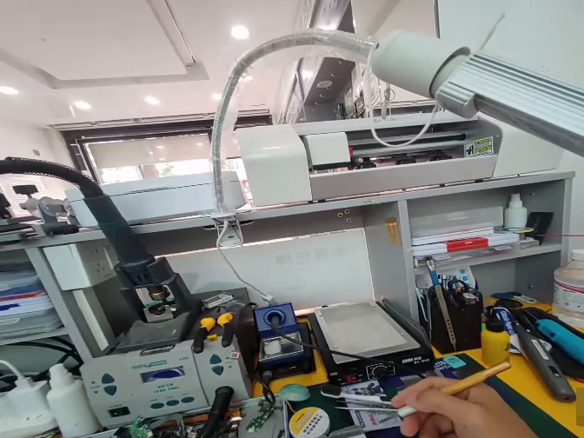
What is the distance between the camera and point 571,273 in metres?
0.439

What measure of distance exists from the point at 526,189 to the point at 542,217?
8.1 cm

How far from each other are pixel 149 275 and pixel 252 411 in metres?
0.283

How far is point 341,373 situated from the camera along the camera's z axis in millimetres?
363

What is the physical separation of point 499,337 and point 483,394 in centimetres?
20.3

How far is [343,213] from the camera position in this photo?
611mm

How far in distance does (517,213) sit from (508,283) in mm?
230

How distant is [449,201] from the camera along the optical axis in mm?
538

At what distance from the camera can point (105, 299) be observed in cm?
46.1

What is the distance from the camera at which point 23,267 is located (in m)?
0.451

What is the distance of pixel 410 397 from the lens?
8.65 inches

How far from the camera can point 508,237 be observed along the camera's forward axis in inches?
18.14

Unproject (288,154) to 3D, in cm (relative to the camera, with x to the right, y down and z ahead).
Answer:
(-0.3, -11.4, 39.0)

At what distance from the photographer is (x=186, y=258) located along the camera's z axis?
0.624 m

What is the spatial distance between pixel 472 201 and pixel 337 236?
0.289 metres

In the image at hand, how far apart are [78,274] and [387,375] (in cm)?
47.9

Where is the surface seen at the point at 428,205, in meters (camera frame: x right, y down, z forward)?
(0.266, -0.035, 0.527)

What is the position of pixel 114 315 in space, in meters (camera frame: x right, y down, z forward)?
(-0.291, 0.212, 0.464)
